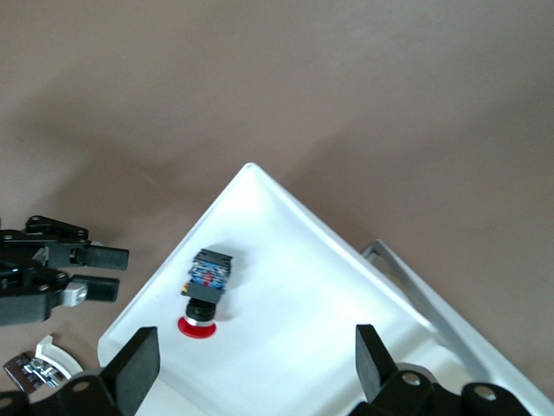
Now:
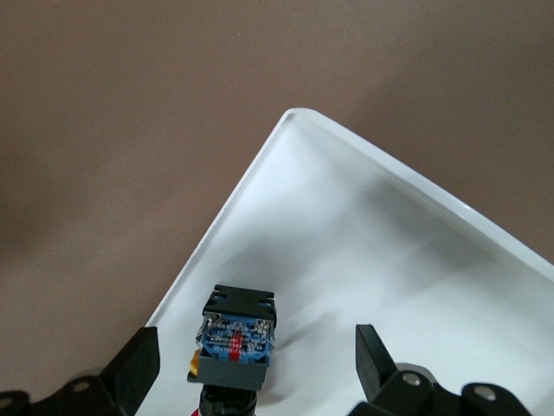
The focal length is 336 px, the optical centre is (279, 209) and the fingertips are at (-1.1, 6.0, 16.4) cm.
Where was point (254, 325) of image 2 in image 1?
[218, 269]
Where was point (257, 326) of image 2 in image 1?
[220, 270]
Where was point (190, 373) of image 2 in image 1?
[183, 291]
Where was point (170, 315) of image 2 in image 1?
[175, 262]
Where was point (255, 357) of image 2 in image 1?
[216, 286]
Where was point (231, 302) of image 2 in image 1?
[208, 257]
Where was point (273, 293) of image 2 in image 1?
[232, 257]
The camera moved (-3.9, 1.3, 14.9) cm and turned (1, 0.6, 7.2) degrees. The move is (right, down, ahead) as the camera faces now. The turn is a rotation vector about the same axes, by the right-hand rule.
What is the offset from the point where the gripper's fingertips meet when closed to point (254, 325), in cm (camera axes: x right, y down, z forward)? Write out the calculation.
Same point in image 1: (218, 269)
Lens distortion: small
With the camera's turn undone = (218, 269) rotated by (-1, -0.6, -7.2) degrees = (223, 283)
Disparity in y = 283 − 325 = -42 px
Pixels from centre = 283 − 209 = 74 px
Depth = (focal length × move down − pixels from centre × move ahead) / disparity = (336 × 1.3 − 74 × 14.9) / (-42) = (436.8 − 1102.6) / (-42) = -665.8 / (-42) = 15.9 cm
Right of the camera = (x − centre x) × depth / focal length = (254 − 279) × 15.9 / 336 = -1.2 cm
Down from the camera = (y − centre y) × depth / focal length = (325 − 209) × 15.9 / 336 = 5.5 cm
From the fingertips = (right, down, depth) − fingertips = (-1.2, 5.5, 15.9) − (-1.1, 6.0, 16.4) = (-0.1, -0.5, -0.5) cm
Between the fingers? yes
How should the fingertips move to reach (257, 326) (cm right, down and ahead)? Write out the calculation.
Same point in image 1: (220, 270)
Lens distortion: small
With the camera's turn undone = (220, 270) rotated by (-1, -0.6, -7.2) degrees = (225, 283)
Disparity in y = 283 − 326 = -43 px
Pixels from centre = 283 − 209 = 74 px
Depth = (focal length × move down − pixels from centre × move ahead) / disparity = (336 × 1.3 − 74 × 14.9) / (-43) = (436.8 − 1102.6) / (-43) = -665.8 / (-43) = 15.5 cm
Right of the camera = (x − centre x) × depth / focal length = (257 − 279) × 15.5 / 336 = -1.0 cm
Down from the camera = (y − centre y) × depth / focal length = (326 − 209) × 15.5 / 336 = 5.4 cm
From the fingertips = (right, down, depth) − fingertips = (-1.0, 5.4, 15.5) − (-1.1, 6.0, 16.4) = (0.1, -0.6, -0.9) cm
Between the fingers? yes
